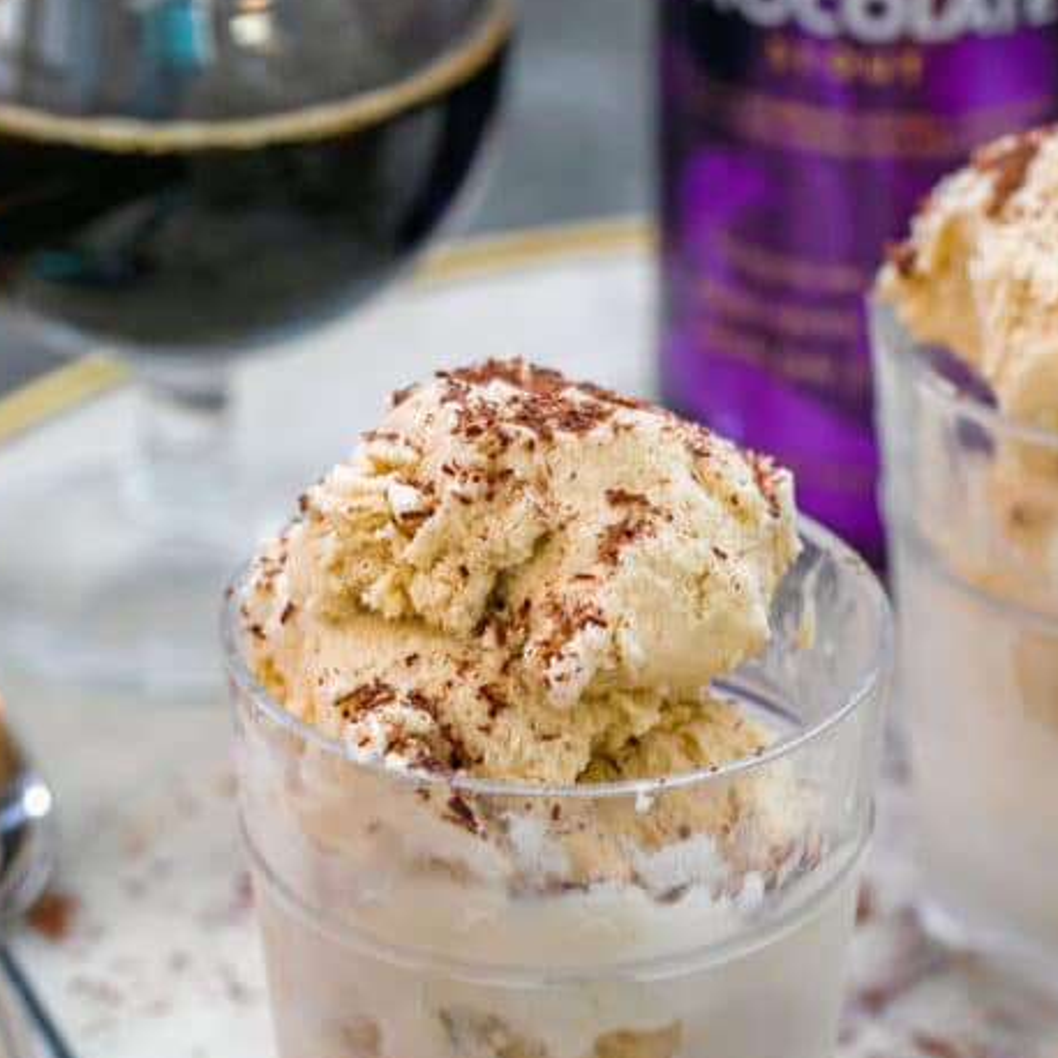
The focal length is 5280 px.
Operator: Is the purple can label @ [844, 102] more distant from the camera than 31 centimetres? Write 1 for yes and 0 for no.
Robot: 1
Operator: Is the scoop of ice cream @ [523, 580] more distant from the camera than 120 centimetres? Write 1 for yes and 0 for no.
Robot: 0
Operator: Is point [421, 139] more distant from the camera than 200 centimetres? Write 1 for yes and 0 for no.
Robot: 0
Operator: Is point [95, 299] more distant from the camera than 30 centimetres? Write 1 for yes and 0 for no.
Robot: 1
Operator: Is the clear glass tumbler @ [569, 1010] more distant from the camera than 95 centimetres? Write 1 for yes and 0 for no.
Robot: 0
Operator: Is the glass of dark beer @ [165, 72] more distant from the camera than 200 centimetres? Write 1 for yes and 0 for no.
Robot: 0
